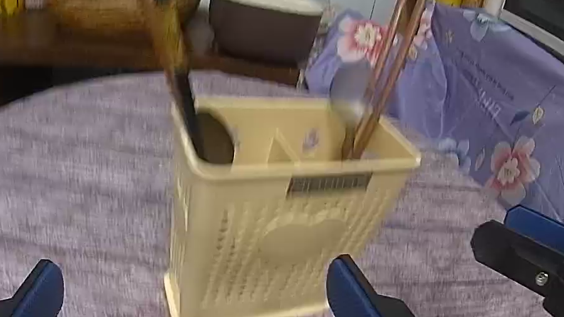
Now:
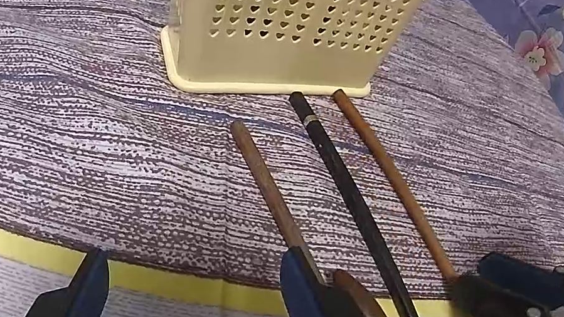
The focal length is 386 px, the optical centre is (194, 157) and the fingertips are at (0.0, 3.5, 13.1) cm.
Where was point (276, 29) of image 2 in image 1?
[250, 292]
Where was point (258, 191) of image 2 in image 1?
out of view
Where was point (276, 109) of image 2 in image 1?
out of view
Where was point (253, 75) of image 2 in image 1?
[236, 316]
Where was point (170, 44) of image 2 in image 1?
[172, 289]
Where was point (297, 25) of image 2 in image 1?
[265, 285]
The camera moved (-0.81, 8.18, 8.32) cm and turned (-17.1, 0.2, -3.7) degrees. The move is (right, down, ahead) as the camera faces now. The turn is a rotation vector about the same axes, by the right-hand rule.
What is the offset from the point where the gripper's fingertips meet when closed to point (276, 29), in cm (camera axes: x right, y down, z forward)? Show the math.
Same point in image 1: (250, 292)
Lens distortion: too large to triangulate
Depth by eye ≈ 18.2 cm
Right of the camera ≈ 4.1 cm
Down from the camera ≈ -6.4 cm
From the fingertips = (right, down, depth) - fingertips = (4.1, -6.4, 18.2) - (0.0, 3.5, 13.1) = (4.1, -9.9, 5.1) cm
Would closing now pinch that exact spot? no
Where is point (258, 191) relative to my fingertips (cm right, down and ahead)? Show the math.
Same point in image 1: out of view, so can't triangulate
Depth by eye ≈ 17.2 cm
Right of the camera = (x - centre x) * depth / focal length = (258 - 194) * 17.2 / 386 = 2.9 cm
Down from the camera = (y - centre y) * depth / focal length = (191 - 157) * 17.2 / 386 = 1.5 cm
From the fingertips = (right, down, depth) - fingertips = (2.9, 1.5, 17.2) - (0.0, 3.5, 13.1) = (2.9, -2.0, 4.1) cm
Would closing now pinch that exact spot? no
